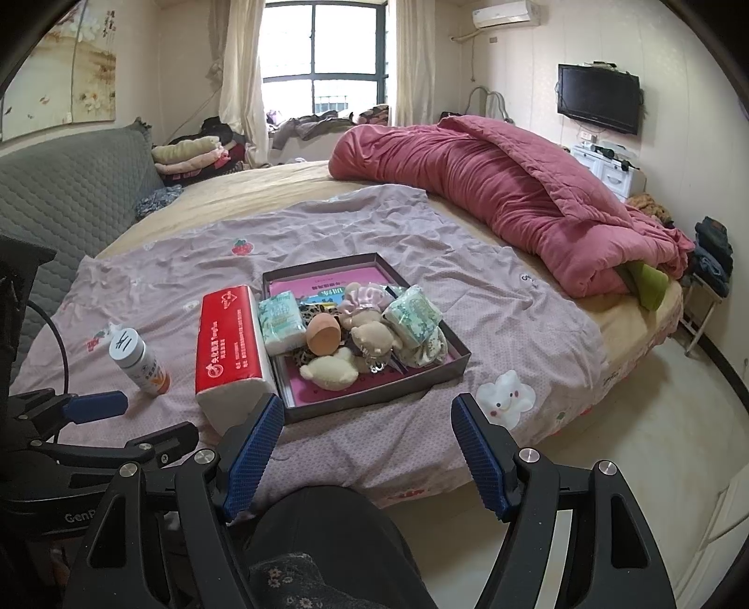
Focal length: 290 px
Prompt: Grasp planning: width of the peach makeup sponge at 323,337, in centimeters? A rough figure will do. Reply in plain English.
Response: A grasp on the peach makeup sponge at 323,337 requires a jaw opening of about 4 centimeters.

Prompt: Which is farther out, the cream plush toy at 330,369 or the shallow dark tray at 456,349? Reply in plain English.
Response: Between the cream plush toy at 330,369 and the shallow dark tray at 456,349, the one lying at greater depth is the shallow dark tray.

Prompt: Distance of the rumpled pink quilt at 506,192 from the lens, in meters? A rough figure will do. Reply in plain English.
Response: In this image, the depth of the rumpled pink quilt at 506,192 is roughly 0.64 meters.

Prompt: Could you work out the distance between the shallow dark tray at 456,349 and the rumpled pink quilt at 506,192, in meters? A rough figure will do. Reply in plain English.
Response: The direct distance between the shallow dark tray at 456,349 and the rumpled pink quilt at 506,192 works out to 0.52 meters.

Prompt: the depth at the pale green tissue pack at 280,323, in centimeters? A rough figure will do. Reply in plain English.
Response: From where the picture was taken, the pale green tissue pack at 280,323 is about 33 centimeters away.

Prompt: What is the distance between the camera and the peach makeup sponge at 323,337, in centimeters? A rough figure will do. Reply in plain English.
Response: The estimated depth of the peach makeup sponge at 323,337 from the camera is 32 centimeters.

